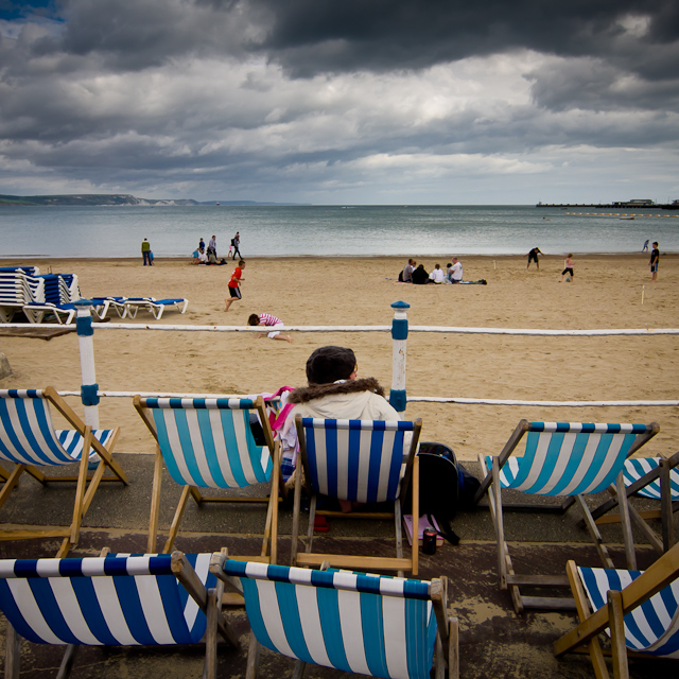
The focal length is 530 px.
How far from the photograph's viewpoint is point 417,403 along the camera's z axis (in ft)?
22.6

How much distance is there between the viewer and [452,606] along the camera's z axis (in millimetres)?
2400

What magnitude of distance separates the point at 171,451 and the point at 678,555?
2.19 m

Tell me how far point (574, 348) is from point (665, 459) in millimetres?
6873

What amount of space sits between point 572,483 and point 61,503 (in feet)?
9.75

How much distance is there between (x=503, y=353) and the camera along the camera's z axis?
28.6 feet

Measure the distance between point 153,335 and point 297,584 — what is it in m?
9.40

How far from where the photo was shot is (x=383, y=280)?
19.1 m

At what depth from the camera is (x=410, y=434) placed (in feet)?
9.53

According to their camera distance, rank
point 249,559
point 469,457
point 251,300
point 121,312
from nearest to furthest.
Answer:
point 249,559 < point 469,457 < point 121,312 < point 251,300

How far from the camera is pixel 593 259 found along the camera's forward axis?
29453mm

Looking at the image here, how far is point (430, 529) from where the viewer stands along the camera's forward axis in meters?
2.84

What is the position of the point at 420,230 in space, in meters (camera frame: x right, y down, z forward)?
(9.93, -13.31, 64.88)

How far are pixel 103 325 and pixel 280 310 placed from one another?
30.4ft

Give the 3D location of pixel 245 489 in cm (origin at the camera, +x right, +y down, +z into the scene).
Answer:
(-61, 97, 344)

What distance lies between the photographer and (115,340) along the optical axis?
9.74 m

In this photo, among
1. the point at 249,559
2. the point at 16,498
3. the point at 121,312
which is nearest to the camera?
the point at 249,559

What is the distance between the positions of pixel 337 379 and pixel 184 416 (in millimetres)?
854

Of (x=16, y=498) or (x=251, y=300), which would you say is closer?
(x=16, y=498)

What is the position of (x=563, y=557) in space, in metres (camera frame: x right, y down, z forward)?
(1.17, 1.14, 2.77)

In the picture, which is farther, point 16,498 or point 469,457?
point 469,457

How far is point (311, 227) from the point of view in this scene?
7006cm

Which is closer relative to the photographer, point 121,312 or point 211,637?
point 211,637
